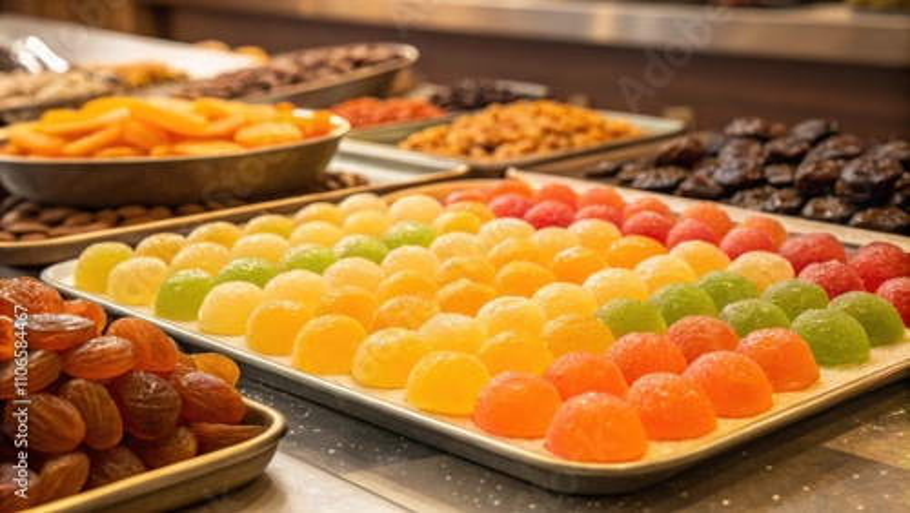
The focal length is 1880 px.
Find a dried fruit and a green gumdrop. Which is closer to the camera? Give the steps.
Dried fruit: pixel (101, 359), depth ~ 72.3 cm
Green gumdrop: pixel (832, 337), depth ~ 85.0 cm
Compare the depths: 72.3 < 85.0
Answer: dried fruit
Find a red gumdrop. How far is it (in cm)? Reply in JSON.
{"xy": [812, 250], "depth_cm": 99.2}
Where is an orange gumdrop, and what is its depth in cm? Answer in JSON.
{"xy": [597, 430], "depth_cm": 74.2}
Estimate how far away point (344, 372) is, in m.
0.847
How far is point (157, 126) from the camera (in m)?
1.197
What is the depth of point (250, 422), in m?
0.767
